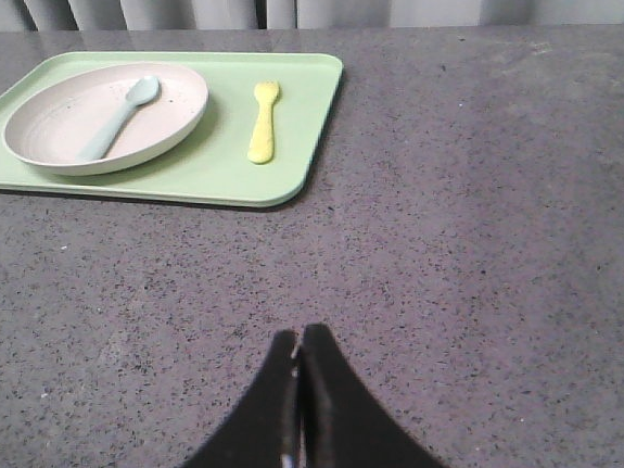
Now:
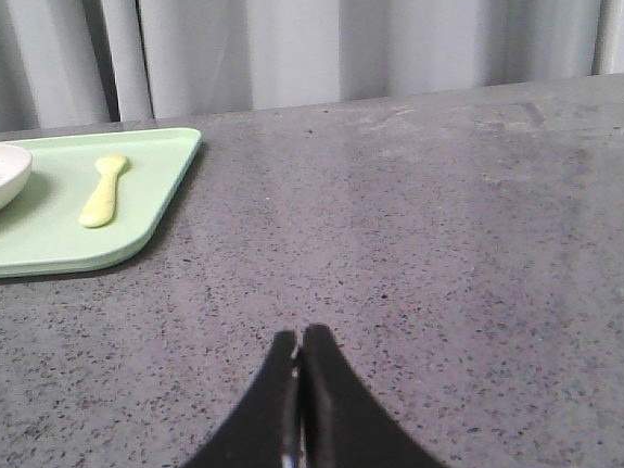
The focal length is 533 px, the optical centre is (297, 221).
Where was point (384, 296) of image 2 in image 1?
[483, 272]
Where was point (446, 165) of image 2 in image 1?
[567, 134]
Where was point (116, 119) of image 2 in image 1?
[263, 26]
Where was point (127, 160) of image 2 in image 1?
[279, 88]
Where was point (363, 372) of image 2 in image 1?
[456, 335]
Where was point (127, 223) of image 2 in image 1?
[284, 163]
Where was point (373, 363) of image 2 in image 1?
[465, 328]
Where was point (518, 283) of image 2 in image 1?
[594, 279]
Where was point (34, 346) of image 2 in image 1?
[228, 268]
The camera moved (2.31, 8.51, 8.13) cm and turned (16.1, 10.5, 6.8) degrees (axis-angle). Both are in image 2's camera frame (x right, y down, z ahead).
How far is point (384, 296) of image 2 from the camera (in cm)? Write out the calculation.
Match in image 1: (483, 272)
Lens distortion: small
With the camera's turn undone = (483, 272) rotated by (-16.1, -10.5, -6.8) degrees = (400, 407)
Parallax in y = 407 - 296 = 111 px
Pixels from centre = 407 - 221 = 186 px
Depth = (focal length × move down - pixels from centre × move ahead) / parallax = (533 × 8.51 - 186 × 8.13) / 111 = (4535.83 - 1512.18) / 111 = 3023.65 / 111 = 27.2 cm
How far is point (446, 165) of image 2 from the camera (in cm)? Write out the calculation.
Match in image 1: (567, 134)
Lens distortion: small
With the camera's turn undone = (567, 134) rotated by (-16.1, -10.5, -6.8) degrees = (448, 262)
Parallax in y = 262 - 165 = 97 px
Pixels from centre = 262 - 221 = 41 px
Depth = (focal length × move down - pixels from centre × move ahead) / parallax = (533 × 8.51 - 41 × 8.13) / 97 = (4535.83 - 333.33) / 97 = 4202.5 / 97 = 43.3 cm
